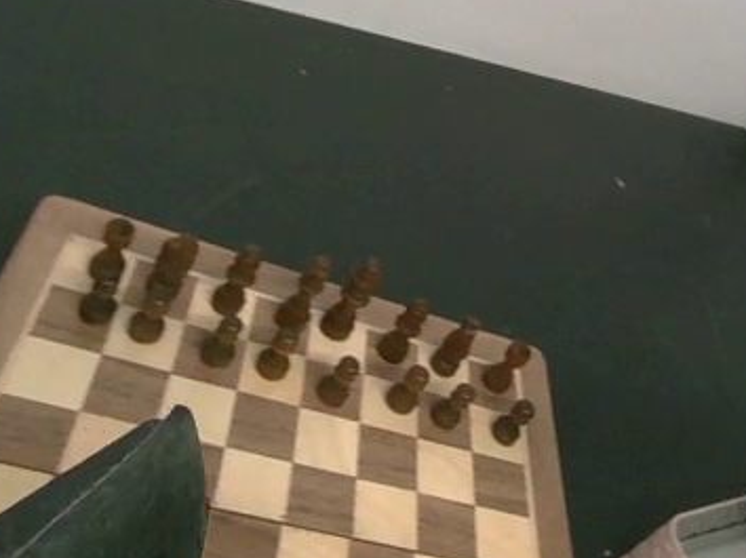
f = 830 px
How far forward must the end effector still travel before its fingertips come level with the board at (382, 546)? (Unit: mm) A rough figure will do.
183mm
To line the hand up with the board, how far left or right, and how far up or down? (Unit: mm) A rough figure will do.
left 44mm / down 227mm
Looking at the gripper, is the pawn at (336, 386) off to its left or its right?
left
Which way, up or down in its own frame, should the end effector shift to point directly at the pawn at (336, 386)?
down
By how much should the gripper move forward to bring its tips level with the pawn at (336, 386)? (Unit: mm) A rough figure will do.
241mm
